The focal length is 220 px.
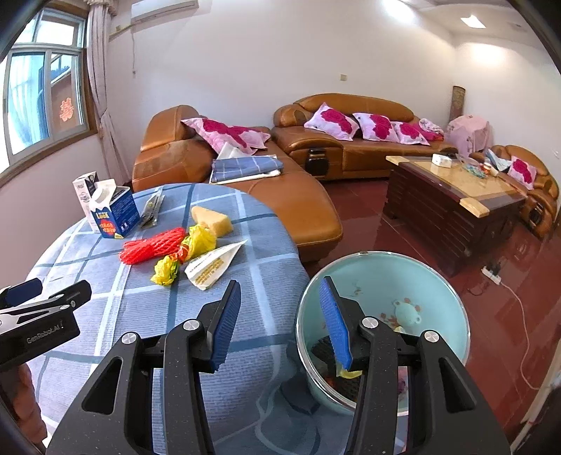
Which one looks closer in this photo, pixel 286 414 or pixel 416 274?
pixel 286 414

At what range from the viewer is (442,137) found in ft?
6.705

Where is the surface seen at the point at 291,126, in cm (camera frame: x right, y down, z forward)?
(14.4, -108.1, 208.3)

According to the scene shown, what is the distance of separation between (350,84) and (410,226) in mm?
2162

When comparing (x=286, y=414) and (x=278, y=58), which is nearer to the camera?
(x=286, y=414)

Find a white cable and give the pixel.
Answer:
(523, 314)

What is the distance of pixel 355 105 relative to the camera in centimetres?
214.1

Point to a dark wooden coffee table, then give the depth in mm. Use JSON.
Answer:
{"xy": [452, 196], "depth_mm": 830}

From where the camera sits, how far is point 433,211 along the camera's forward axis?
1.006m

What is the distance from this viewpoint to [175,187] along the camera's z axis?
0.488m

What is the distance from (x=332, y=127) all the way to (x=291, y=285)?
202.7 centimetres

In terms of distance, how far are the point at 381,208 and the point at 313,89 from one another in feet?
5.713

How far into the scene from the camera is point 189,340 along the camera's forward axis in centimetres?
6.7

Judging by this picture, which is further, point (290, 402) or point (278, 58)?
point (278, 58)

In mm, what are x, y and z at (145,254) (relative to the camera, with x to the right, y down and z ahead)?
(-195, 37, 275)

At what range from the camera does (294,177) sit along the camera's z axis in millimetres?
1079

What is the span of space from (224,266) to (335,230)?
0.654 metres

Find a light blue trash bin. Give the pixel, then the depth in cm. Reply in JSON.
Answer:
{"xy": [403, 290], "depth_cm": 29.2}

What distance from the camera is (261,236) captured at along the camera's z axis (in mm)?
308

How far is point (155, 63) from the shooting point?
163.6 centimetres
